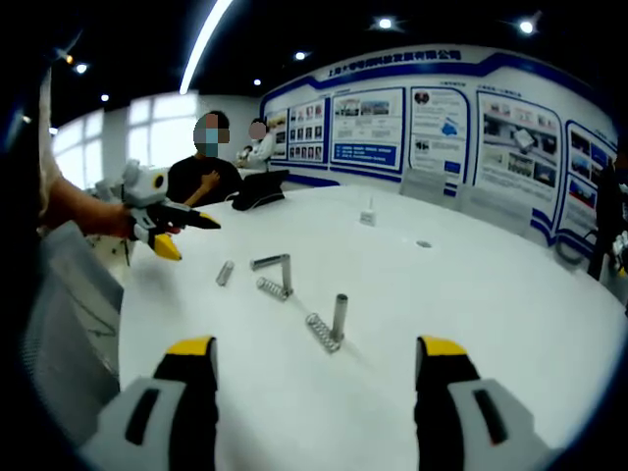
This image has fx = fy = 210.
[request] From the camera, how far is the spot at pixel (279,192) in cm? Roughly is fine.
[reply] 81 cm
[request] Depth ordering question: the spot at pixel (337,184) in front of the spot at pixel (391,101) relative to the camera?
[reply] no
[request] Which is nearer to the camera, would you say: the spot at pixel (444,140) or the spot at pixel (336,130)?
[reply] the spot at pixel (444,140)
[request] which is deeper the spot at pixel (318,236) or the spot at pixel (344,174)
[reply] the spot at pixel (344,174)
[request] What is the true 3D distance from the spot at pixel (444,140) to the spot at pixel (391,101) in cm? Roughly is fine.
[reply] 80 cm
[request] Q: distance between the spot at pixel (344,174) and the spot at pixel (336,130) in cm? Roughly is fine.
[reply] 67 cm
